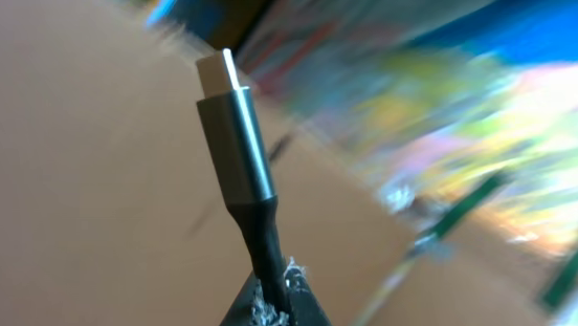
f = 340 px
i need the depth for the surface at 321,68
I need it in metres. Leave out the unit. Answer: 1.66
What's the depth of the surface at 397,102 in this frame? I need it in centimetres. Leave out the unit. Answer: 133
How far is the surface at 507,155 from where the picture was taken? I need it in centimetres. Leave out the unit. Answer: 102
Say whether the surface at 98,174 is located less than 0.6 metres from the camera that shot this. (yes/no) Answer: Yes
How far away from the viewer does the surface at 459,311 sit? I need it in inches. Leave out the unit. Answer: 35
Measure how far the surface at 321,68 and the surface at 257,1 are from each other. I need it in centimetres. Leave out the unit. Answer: 98
